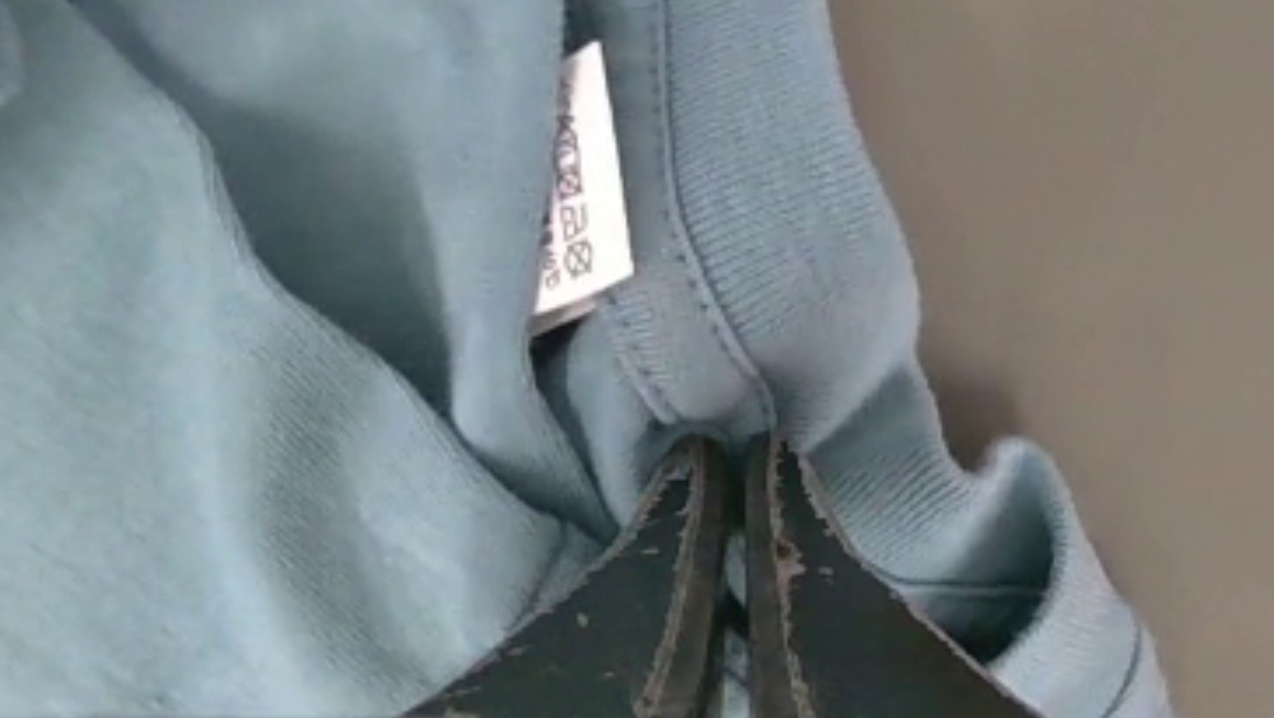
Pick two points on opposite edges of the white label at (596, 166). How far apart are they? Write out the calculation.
True size ≈ 2.5 cm
Endpoints: (580, 321), (606, 81)
Size in the image = √((606 − 580)² + (321 − 81)²) = 241 px
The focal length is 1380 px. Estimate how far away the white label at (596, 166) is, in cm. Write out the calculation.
Depth = focal length × true size / size in the image = 1380 × 2.5 / 241 = 14.3 cm
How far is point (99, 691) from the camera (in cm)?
14.3
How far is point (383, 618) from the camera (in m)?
0.144
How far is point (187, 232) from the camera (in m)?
0.136
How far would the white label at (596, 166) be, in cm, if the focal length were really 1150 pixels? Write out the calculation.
Depth = focal length × true size / size in the image = 1150 × 2.5 / 241 = 11.9 cm
